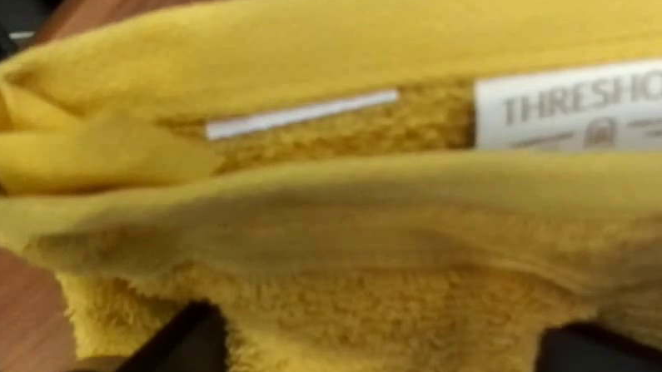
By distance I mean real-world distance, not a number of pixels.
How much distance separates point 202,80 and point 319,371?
75 mm

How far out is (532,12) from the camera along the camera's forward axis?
0.12m

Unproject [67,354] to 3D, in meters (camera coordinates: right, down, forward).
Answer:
(-0.071, 0.046, 0.157)

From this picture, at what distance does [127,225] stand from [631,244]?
10.3cm

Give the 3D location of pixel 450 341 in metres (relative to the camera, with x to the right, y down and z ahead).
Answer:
(0.027, 0.036, 0.142)

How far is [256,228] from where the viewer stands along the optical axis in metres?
0.13

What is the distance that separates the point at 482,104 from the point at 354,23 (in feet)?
0.10

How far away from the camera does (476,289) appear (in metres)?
0.14

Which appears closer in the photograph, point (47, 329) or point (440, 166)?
point (440, 166)

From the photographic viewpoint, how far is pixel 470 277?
138mm

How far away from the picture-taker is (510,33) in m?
0.12

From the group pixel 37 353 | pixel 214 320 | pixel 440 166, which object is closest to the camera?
pixel 440 166

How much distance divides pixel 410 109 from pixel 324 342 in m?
0.06

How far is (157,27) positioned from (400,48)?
0.05 m

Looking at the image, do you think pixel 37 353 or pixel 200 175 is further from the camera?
pixel 37 353

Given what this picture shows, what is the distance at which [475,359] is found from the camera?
144 millimetres

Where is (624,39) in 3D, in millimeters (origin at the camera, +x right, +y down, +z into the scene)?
(52, -26, 118)

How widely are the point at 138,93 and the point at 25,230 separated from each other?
0.04 meters

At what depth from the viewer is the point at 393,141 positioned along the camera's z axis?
12.5 cm

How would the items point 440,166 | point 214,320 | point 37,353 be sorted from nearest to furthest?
point 440,166 → point 214,320 → point 37,353

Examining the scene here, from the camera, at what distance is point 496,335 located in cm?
14.1

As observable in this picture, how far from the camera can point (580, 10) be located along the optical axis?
0.12 metres
